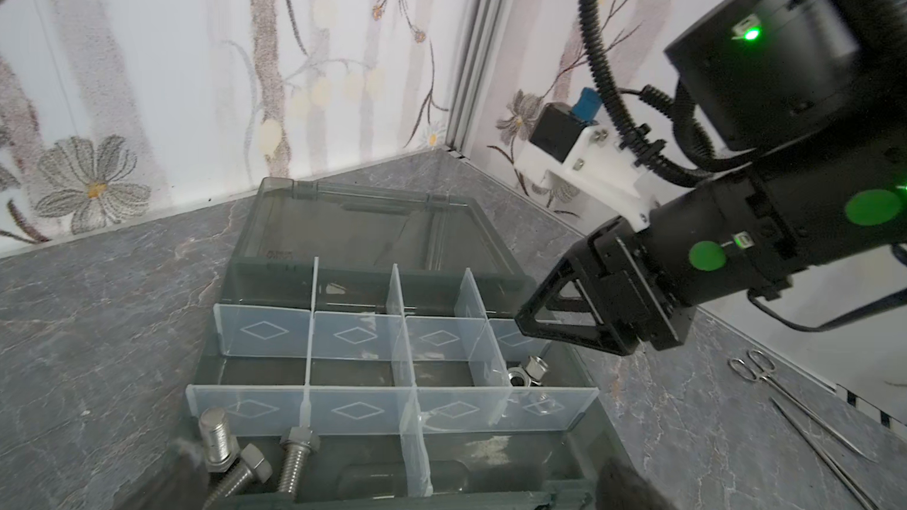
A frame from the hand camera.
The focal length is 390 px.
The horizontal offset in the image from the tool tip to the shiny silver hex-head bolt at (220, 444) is 10.6 cm to the left.
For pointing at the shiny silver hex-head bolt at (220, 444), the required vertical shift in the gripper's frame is down.
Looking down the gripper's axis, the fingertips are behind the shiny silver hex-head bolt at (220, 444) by 9.8 cm.
